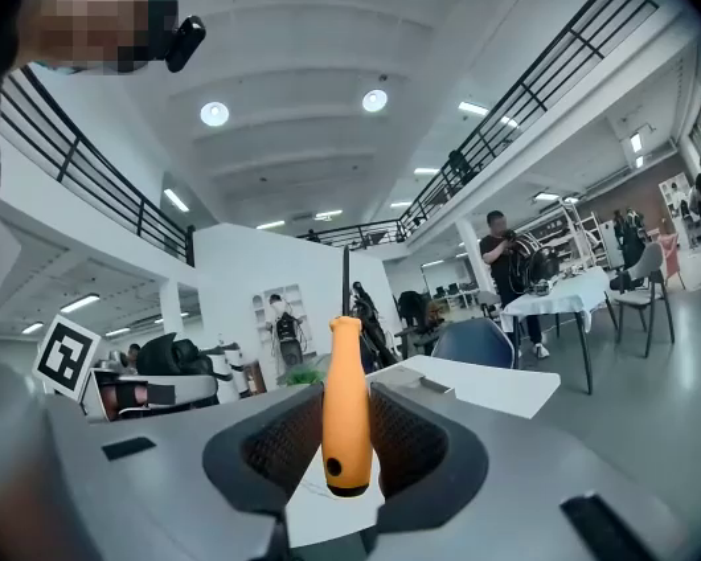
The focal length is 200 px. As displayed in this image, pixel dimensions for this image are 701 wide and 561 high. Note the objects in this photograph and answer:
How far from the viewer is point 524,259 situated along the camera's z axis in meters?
1.50

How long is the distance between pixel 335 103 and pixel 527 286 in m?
5.47

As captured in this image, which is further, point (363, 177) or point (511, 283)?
point (363, 177)

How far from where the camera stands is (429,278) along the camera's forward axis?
6.29 meters

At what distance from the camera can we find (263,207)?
21.572ft

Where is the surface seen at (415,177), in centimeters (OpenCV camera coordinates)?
(235.7, -371.4, 657.4)

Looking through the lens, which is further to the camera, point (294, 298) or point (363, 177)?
point (363, 177)

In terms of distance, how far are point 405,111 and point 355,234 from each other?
146.82 inches

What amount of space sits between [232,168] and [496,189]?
6333 millimetres

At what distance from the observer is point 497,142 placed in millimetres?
2821

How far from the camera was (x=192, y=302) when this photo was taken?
424.4 cm

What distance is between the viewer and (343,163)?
5904 millimetres

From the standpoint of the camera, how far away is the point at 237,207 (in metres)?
6.10

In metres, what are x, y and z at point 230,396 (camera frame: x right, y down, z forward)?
(-1.658, 1.592, 2.256)

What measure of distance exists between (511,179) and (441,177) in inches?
93.92

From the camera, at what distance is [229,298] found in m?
3.41

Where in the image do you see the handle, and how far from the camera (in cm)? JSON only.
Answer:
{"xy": [347, 410], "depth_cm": 9.5}

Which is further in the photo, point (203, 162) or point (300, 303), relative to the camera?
point (203, 162)
